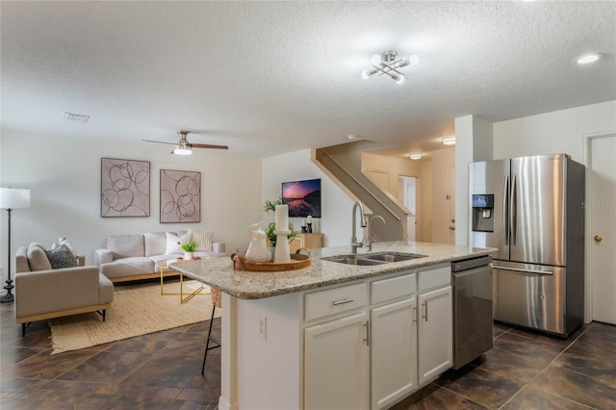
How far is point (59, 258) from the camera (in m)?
3.92
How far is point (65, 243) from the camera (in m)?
4.55
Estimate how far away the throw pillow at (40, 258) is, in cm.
355.3
